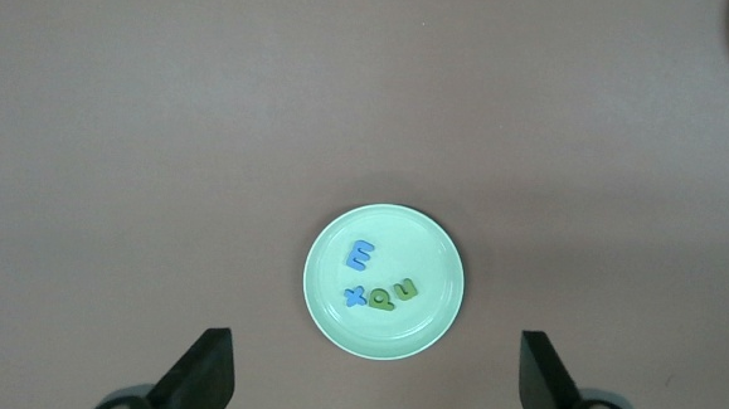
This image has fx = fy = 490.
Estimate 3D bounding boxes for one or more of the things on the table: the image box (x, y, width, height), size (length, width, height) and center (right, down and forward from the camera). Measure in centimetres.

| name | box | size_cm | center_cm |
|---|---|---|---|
| mint green plate | [303, 204, 160, 156] | [19.5, 19.1, 1.9] | [2.5, 9.8, 63.0] |

